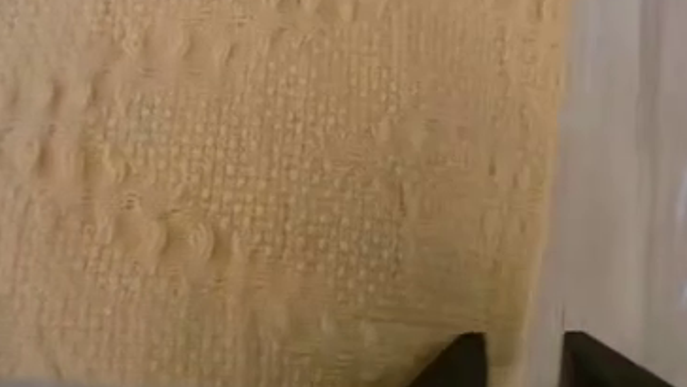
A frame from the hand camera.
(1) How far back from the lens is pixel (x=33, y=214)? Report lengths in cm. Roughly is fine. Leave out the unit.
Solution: 12
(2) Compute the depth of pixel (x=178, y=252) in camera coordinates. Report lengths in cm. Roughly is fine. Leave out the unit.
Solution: 12
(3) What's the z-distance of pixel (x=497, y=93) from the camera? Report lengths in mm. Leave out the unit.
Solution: 123
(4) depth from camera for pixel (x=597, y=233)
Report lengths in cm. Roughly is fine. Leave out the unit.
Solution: 13
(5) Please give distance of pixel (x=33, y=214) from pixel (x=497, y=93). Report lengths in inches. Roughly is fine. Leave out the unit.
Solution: 4
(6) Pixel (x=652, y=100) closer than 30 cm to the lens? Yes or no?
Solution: yes
